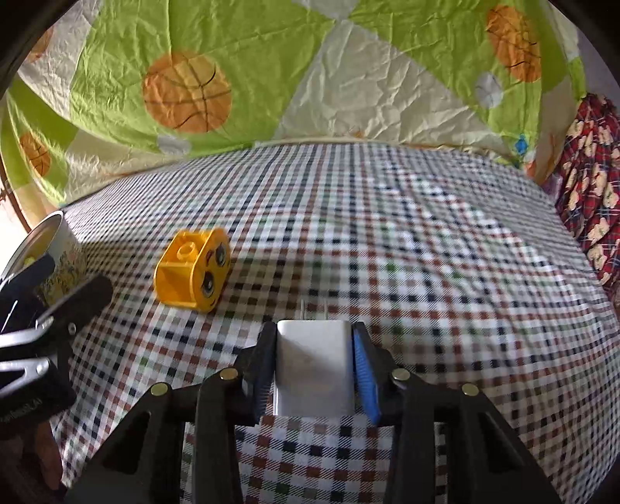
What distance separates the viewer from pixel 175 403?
0.061m

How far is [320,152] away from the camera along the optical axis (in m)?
0.320

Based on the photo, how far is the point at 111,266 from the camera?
0.191 metres

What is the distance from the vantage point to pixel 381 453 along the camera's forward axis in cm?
8.9

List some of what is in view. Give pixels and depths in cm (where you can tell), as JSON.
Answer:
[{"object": "white charger plug", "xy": [314, 372], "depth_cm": 9.7}, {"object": "round metal tin", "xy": [50, 233]}]

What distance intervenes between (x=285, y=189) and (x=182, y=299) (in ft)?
0.562

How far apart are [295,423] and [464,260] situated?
0.574 feet

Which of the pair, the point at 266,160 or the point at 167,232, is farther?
the point at 266,160

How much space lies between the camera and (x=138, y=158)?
0.344 metres

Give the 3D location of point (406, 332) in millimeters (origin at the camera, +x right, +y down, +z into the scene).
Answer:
(58, 41, 135)

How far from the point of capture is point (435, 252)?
0.588 ft

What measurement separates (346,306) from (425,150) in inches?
12.11

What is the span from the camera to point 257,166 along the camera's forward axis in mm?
305

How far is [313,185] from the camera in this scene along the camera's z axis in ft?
0.850

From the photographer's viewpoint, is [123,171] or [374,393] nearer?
[374,393]

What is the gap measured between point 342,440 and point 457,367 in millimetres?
79

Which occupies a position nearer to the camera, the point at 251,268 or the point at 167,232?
the point at 251,268

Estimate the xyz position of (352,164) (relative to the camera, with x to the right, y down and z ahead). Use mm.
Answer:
(52, -136, 291)
